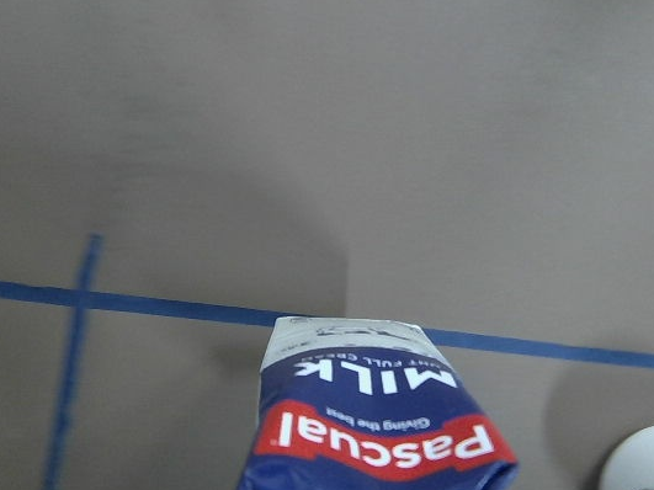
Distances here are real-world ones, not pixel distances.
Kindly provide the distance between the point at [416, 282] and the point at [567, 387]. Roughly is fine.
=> approx 12cm
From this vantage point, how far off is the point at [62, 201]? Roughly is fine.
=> Maybe 32cm.
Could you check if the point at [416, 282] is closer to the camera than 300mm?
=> No.
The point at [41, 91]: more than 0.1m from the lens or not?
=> Yes.
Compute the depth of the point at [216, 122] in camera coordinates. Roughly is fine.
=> It's roughly 33cm from the lens.
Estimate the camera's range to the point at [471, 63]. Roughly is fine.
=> It's 35cm away.
